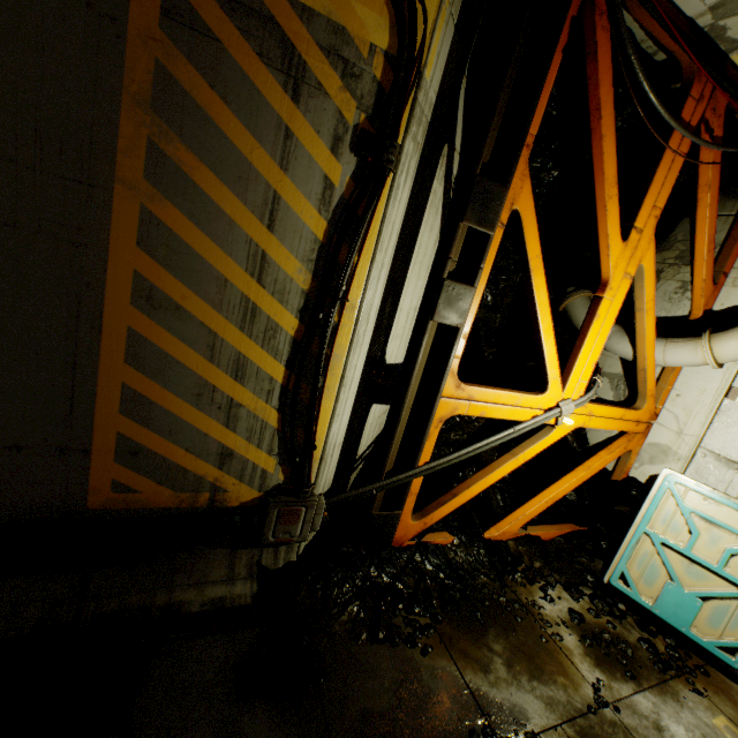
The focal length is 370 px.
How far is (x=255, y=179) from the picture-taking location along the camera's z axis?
3.00m

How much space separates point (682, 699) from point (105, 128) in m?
7.85

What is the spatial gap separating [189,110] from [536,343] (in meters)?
4.49

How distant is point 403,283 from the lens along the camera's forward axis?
15.1 ft

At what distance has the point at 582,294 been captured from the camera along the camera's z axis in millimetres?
6859

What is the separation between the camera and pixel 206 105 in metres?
2.73

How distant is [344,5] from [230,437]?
376 cm

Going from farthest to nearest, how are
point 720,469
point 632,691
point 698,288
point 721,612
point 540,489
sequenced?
point 540,489 > point 698,288 > point 720,469 > point 721,612 > point 632,691

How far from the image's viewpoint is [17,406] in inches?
115

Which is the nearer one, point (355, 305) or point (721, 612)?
point (355, 305)

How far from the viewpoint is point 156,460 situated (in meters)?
3.46

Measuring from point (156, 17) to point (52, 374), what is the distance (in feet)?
8.77

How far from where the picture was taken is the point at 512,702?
12.0 feet

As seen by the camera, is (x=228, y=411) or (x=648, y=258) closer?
(x=228, y=411)

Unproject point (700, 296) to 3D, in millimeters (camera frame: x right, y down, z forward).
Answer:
(5240, -1139, 5832)

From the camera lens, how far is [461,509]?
236 inches

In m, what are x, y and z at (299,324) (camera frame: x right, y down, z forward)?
(-0.67, -0.43, 3.53)

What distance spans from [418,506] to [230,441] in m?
3.31

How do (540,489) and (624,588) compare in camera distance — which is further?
(540,489)

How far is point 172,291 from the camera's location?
3.05 meters

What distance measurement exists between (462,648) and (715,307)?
639 cm

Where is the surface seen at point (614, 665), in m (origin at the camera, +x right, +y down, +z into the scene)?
(2.92, 3.54, 4.40)

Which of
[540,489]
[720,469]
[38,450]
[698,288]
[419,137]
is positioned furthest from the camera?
[540,489]
